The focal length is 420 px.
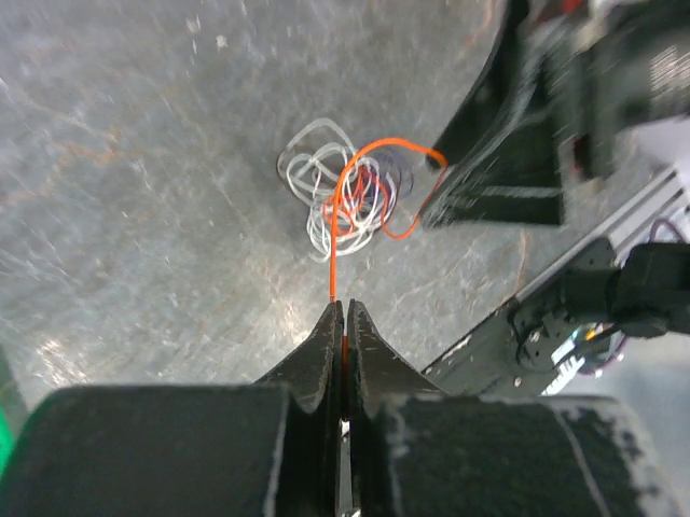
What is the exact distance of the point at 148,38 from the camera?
332 millimetres

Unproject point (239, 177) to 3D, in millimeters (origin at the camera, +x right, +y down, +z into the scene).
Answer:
(-94, -69, 355)

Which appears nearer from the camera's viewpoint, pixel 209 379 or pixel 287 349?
pixel 209 379

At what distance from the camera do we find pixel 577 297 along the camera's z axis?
1.543ft

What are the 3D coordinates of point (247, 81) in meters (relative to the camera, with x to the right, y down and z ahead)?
(-0.090, -0.154, 0.364)

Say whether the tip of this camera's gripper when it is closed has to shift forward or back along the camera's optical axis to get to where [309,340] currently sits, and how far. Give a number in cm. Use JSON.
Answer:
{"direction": "back", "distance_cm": 4.1}

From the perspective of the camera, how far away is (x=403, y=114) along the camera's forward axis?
430 millimetres

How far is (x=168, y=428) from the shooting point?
32 millimetres

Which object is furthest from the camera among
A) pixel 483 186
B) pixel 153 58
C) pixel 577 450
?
pixel 153 58

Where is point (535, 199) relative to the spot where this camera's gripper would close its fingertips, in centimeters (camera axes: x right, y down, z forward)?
(9.7, -5.0, 6.8)

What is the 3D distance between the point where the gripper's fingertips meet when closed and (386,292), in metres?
0.260

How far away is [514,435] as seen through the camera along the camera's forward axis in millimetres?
31

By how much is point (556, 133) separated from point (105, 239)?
0.992ft

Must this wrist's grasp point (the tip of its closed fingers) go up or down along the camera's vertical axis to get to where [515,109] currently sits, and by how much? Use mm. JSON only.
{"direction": "up", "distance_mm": 85}

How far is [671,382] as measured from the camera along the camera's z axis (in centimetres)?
58.4

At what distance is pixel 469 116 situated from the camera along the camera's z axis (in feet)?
0.859

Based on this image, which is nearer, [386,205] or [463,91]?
[386,205]

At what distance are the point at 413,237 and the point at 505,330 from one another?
0.153m

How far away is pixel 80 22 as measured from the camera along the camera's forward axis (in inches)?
12.30

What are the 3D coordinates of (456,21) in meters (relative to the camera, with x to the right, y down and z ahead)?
(0.118, -0.268, 0.470)

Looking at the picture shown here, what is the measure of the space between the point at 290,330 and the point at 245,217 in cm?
10.4

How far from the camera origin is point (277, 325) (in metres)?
0.359

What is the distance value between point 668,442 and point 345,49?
0.652 m

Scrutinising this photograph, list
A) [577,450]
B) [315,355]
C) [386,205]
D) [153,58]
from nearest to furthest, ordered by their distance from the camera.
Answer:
[577,450] → [315,355] → [153,58] → [386,205]

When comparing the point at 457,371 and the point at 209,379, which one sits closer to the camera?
the point at 209,379

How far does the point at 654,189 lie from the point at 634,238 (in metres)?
0.094

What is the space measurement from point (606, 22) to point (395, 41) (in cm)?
30.2
